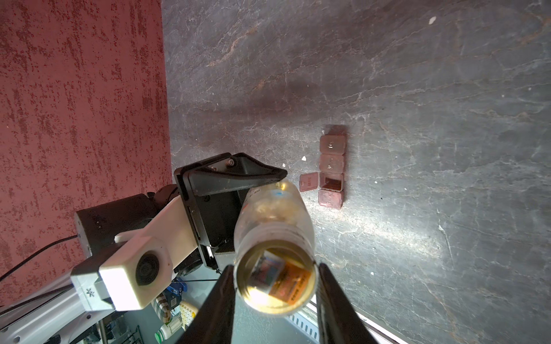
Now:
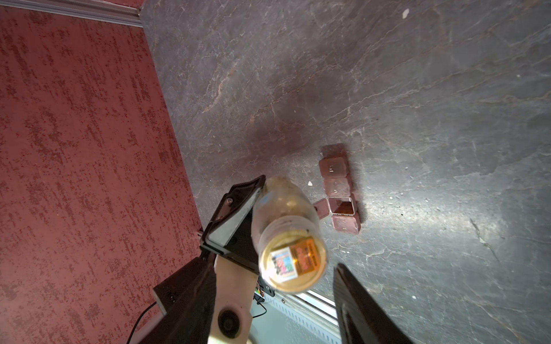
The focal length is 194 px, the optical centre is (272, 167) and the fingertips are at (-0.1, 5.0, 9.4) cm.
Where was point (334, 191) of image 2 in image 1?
[328, 166]
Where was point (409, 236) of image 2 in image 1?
[382, 218]
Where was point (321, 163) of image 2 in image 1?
[322, 139]
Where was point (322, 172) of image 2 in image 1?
[321, 147]
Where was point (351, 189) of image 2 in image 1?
[344, 168]
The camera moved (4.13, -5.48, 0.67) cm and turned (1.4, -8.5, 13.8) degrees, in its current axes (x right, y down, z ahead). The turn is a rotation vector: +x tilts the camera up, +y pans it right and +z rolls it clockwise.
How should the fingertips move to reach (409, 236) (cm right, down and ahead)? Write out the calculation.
Same point in image 1: (382, 218)
Lens distortion: small
With the camera's turn undone = (382, 218) rotated by (-1.4, 8.5, -13.8) degrees = (436, 194)
Parallax in y = 194 - 236 = -42 px
Pixels from centre = 194 - 167 = 27 px
Depth = (focal length · move down - pixels from centre · move ahead) / parallax = (194 · (-5.48) - 27 · 0.67) / (-42) = (-1063.12 - 18.09) / (-42) = -1081.21 / (-42) = 25.7 cm
Right of the camera ≈ 18.2 cm
Down from the camera ≈ 8.6 cm
Offset = (right, down, depth) - fingertips = (18.2, 8.6, 25.7) - (-0.1, 5.0, 9.4) = (18.3, 3.6, 16.3) cm
Is that point where the fingertips would close? no
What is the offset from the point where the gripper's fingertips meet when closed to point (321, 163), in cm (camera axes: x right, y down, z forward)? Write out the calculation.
Same point in image 1: (322, 139)
Lens distortion: small
With the camera's turn undone = (322, 139) rotated by (-1.4, 8.5, -13.8) degrees = (345, 127)
Parallax in y = 127 - 163 = -36 px
Pixels from centre = 127 - 167 = -40 px
Depth = (focal length · move down - pixels from centre · move ahead) / parallax = (194 · (-5.48) - (-40) · 0.67) / (-36) = (-1063.12 - (-26.8)) / (-36) = -1036.32 / (-36) = 28.8 cm
Right of the camera = (x - centre x) · depth / focal length = (321 - 272) · 28.8 / 194 = 7.3 cm
Down from the camera = (y - centre y) · depth / focal length = (163 - 167) · 28.8 / 194 = -0.6 cm
Offset = (right, down, depth) - fingertips = (7.3, -0.6, 28.8) - (-0.1, 5.0, 9.4) = (7.4, -5.6, 19.4) cm
Is that point where the fingertips would close? no
